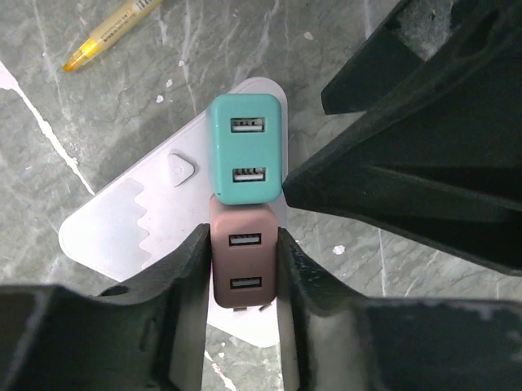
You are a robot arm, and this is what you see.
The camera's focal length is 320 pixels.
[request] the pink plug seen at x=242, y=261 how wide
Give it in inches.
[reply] My estimate is 1.0 inches.
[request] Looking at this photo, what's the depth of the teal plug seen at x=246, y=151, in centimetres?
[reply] About 11.5 centimetres from the camera.
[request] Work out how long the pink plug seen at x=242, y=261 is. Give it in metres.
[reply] Roughly 0.041 metres.
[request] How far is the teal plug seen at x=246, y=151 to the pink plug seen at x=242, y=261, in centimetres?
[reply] 4.2 centimetres or so.
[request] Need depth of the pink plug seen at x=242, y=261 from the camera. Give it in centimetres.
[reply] Roughly 12.3 centimetres.
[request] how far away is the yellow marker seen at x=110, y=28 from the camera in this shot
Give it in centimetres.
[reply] I'd say 17.0 centimetres.
